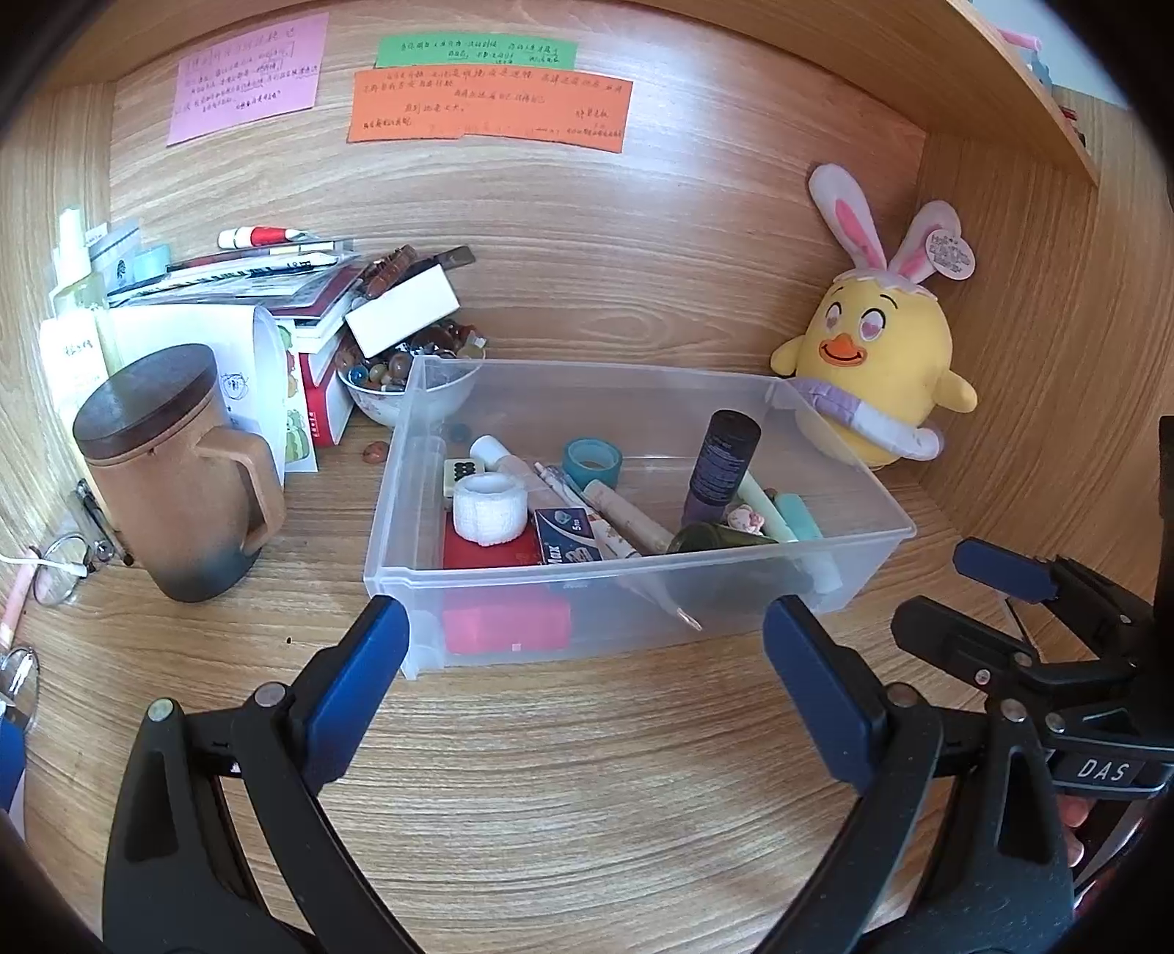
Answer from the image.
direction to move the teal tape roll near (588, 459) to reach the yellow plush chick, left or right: right
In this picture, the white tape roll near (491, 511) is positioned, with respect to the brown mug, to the right.
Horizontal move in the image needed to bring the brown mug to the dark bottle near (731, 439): right.
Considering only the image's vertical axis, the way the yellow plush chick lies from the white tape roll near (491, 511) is up.
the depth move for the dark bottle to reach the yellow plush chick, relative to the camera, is farther
